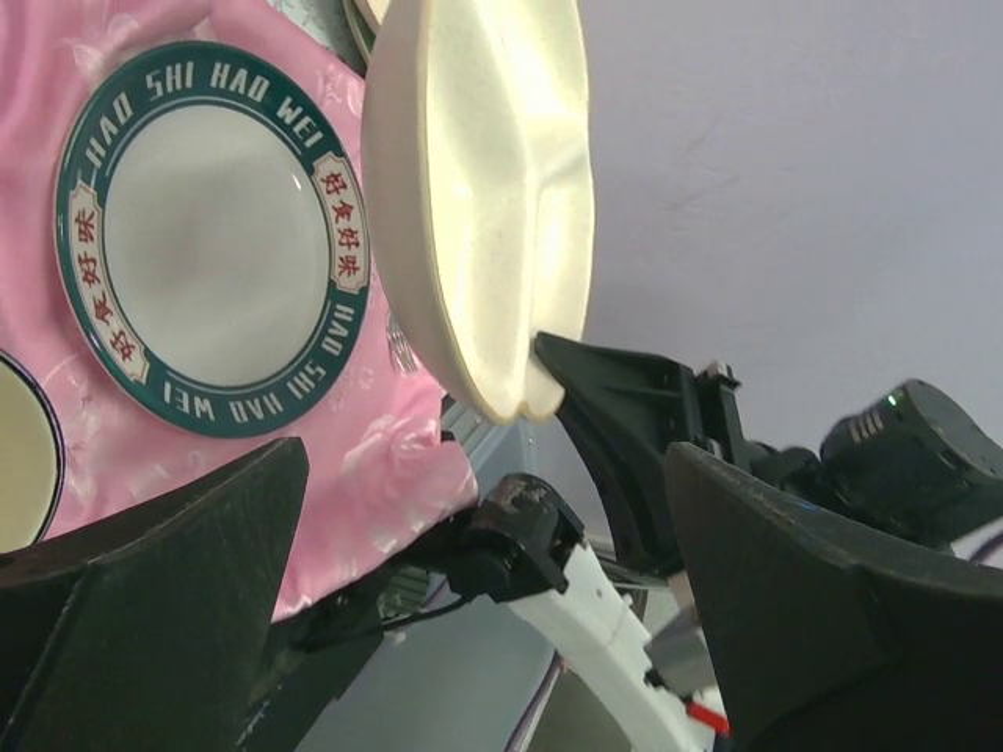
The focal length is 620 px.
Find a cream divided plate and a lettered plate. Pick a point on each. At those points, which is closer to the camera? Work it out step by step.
Cream divided plate: pixel (475, 116), depth ≈ 22.4 cm
Lettered plate: pixel (213, 242), depth ≈ 32.0 cm
Depths: 22.4 < 32.0
Closer to the camera: cream divided plate
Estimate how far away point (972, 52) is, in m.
0.431
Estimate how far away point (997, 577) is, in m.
0.071
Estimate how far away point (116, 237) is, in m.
0.272
